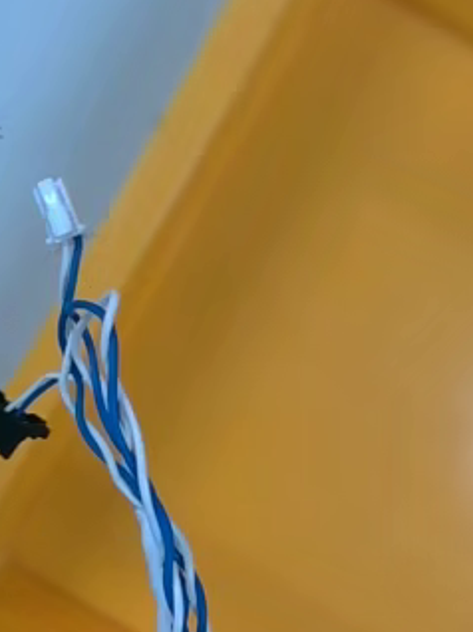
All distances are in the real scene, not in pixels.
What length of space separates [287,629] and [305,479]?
0.062 m

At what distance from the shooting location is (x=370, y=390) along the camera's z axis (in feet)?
1.025

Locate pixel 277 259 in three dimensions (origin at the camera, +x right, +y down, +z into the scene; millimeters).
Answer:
(16, -21, 312)

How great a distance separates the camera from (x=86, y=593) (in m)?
0.304

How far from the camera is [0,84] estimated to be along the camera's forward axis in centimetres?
31.1

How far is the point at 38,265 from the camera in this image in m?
0.310

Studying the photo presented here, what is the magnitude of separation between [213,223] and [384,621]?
0.173 meters

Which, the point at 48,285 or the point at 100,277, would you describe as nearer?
the point at 100,277

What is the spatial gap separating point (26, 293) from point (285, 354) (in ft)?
0.344

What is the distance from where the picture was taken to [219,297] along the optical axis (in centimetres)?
31.1

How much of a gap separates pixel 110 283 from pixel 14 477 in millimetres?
69

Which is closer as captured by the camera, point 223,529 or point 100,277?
point 100,277

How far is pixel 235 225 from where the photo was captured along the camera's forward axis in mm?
312

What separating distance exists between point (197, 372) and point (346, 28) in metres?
0.143

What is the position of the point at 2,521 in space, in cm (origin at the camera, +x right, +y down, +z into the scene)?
(-8.1, 7.1, 26.1)

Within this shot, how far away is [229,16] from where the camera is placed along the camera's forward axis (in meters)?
0.255

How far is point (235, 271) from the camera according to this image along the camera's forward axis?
0.311m

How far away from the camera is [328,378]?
1.023 feet

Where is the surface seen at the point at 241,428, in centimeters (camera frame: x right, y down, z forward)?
(0.2, 4.5, 30.9)

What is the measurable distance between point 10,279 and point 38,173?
0.042m

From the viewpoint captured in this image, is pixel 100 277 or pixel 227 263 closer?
pixel 100 277
